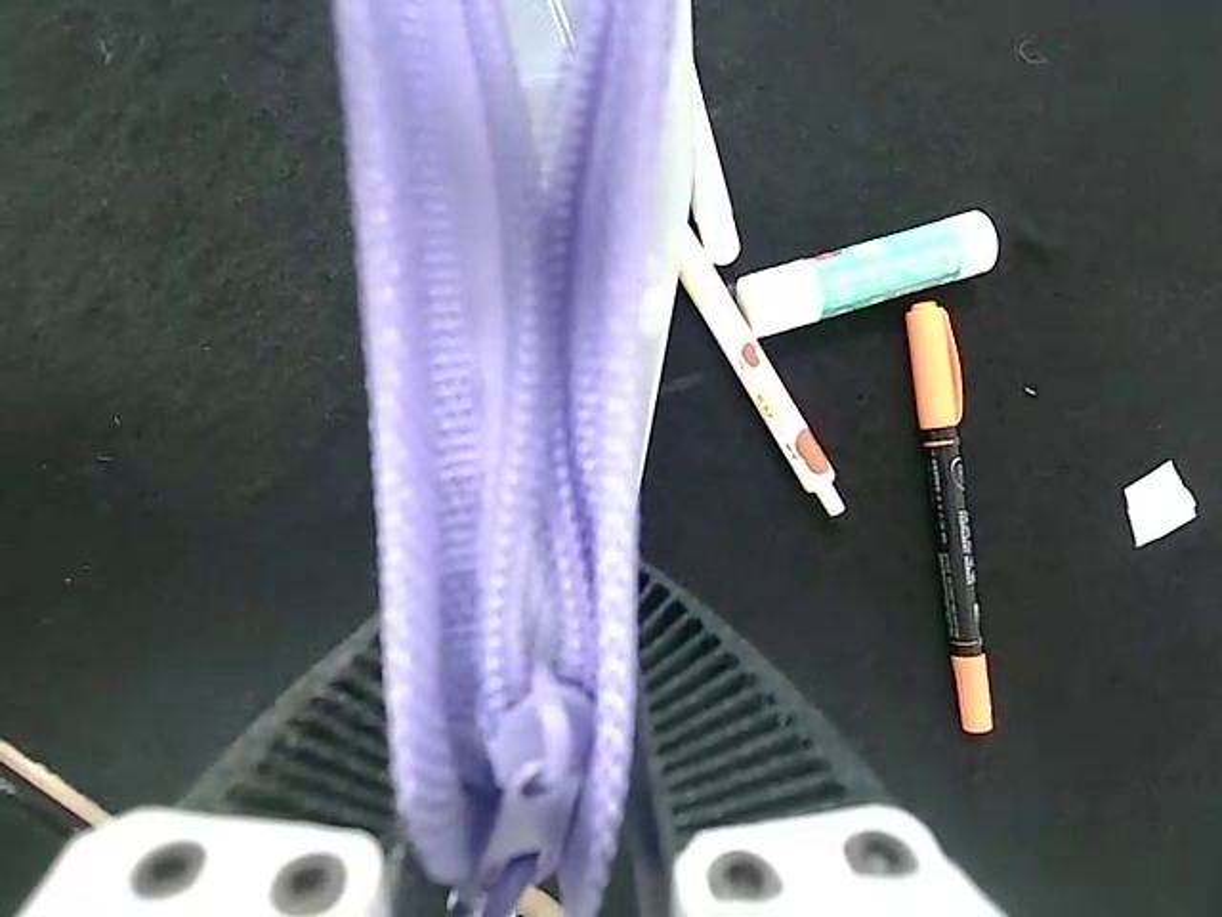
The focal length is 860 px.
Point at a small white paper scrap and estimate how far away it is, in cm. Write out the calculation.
Position in the image: (1159, 501)
Edges: (1130, 521), (1185, 487)
Span in the image = √((1185 − 1130)² + (521 − 487)²) = 65 px
Real span ≈ 2.2 cm
Depth = focal length × real span / span in the image = 860 × 2.2 / 65 = 29.1 cm
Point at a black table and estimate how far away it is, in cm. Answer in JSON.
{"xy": [174, 383], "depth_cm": 25.9}
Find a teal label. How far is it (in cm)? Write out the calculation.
Position in the image: (869, 274)
Edges: (819, 287), (959, 247)
Span in the image = √((959 − 819)² + (287 − 247)²) = 146 px
Real span ≈ 4.6 cm
Depth = focal length × real span / span in the image = 860 × 4.6 / 146 = 27.1 cm
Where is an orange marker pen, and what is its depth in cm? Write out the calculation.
Position in the image: (949, 518)
Edges: (928, 300), (976, 733)
Span in the image = √((976 − 928)² + (733 − 300)²) = 436 px
Real span ≈ 14.0 cm
Depth = focal length × real span / span in the image = 860 × 14.0 / 436 = 27.6 cm
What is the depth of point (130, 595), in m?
0.258
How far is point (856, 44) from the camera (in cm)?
28.0
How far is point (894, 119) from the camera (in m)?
0.281
